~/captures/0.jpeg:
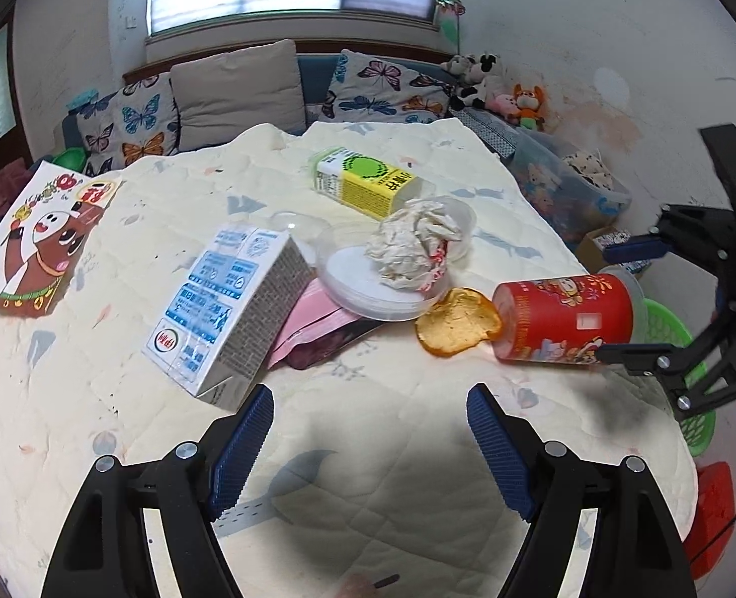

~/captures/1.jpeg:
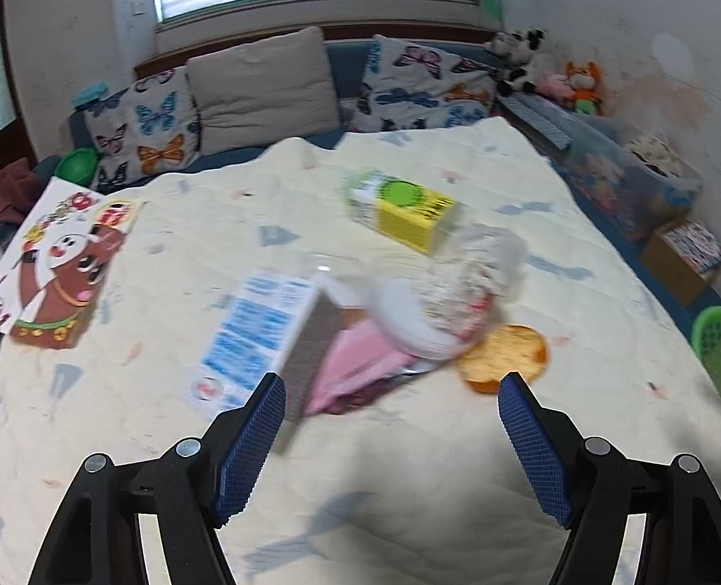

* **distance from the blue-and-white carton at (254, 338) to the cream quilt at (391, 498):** 129 millimetres
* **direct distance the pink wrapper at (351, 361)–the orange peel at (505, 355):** 109 millimetres
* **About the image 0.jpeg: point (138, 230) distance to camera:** 275 millimetres
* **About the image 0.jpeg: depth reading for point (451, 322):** 220 millimetres
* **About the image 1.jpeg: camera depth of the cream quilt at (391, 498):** 188 millimetres
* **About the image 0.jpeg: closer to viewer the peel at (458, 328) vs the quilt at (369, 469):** the quilt
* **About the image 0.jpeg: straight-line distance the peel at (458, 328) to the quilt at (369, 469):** 117 millimetres
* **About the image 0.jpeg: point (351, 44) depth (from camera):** 1345 millimetres
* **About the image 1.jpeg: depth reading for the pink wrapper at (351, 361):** 228 millimetres
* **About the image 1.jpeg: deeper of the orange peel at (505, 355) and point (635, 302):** point (635, 302)
